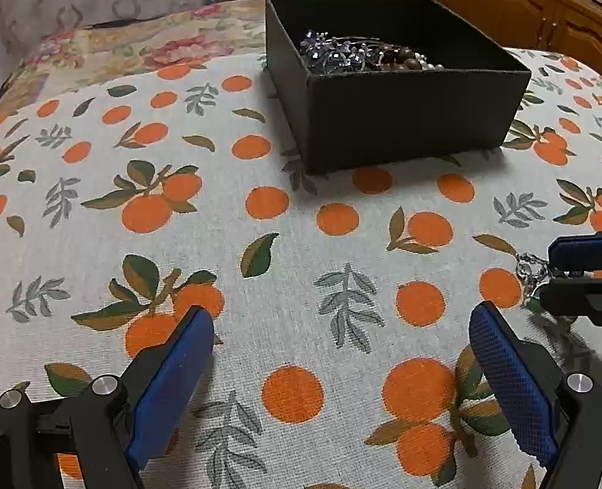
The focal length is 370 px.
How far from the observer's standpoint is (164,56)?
0.90 m

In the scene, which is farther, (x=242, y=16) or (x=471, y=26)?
(x=242, y=16)

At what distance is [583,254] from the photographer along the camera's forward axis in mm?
133

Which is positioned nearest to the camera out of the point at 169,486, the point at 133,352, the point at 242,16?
the point at 169,486

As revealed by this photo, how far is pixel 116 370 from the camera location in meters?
0.12

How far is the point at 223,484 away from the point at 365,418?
5.4 centimetres

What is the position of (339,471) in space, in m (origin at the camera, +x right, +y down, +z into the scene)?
(0.010, 0.076, 0.106)

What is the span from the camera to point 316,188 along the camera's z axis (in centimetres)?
18.1

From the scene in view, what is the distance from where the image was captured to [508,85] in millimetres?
160

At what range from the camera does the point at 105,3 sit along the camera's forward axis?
4.687ft

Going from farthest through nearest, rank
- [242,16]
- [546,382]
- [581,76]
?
[242,16] → [581,76] → [546,382]

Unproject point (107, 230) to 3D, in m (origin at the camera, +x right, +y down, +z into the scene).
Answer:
(-0.095, -0.005, 0.164)

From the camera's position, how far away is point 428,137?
0.18m

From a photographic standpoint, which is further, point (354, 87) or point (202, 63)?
point (202, 63)

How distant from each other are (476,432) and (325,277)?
0.281ft

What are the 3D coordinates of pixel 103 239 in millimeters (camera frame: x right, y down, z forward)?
(-95, 0, 161)

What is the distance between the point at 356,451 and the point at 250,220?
0.11 metres

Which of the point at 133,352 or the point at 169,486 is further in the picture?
the point at 133,352

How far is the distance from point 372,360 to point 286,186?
0.307 feet

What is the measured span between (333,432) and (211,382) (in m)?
0.05

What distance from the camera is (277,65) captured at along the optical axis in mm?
205

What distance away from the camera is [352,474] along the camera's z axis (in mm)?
105

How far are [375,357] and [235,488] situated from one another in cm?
7.0
